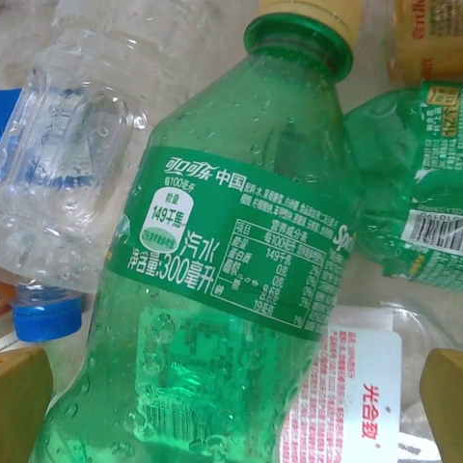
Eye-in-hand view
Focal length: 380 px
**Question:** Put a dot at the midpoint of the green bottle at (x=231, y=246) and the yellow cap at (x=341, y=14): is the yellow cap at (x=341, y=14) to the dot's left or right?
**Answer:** right

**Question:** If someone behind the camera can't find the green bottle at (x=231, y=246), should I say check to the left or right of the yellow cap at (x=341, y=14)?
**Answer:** left

